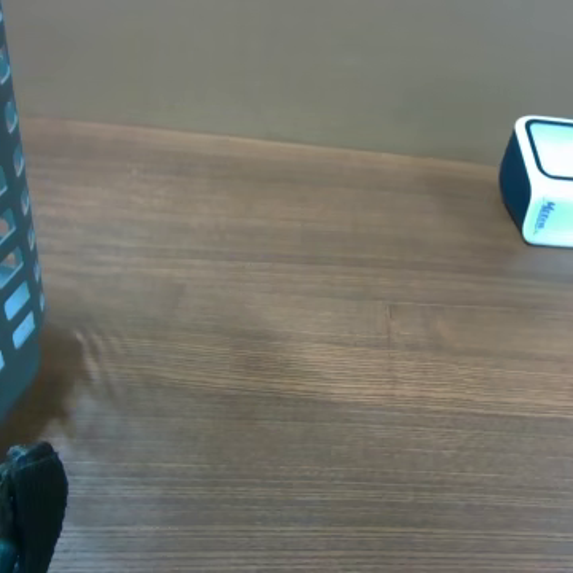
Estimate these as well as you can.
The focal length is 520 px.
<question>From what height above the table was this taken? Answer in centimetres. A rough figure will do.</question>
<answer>about 27 centimeters</answer>
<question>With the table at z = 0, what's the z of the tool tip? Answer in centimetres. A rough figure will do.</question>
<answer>about 19 centimeters</answer>
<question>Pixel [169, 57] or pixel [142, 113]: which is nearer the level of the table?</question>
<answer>pixel [142, 113]</answer>
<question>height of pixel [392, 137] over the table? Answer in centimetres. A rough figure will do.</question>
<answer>about 2 centimeters</answer>
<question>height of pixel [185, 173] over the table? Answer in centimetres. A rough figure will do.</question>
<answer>about 0 centimeters</answer>
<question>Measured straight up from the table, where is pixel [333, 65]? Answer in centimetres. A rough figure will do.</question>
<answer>about 9 centimeters</answer>
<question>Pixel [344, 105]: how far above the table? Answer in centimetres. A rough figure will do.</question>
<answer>about 5 centimeters</answer>
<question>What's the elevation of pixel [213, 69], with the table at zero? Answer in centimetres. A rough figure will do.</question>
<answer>about 7 centimeters</answer>
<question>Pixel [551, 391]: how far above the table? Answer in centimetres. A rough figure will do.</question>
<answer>about 0 centimeters</answer>
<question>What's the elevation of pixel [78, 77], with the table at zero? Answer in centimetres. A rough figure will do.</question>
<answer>about 5 centimeters</answer>
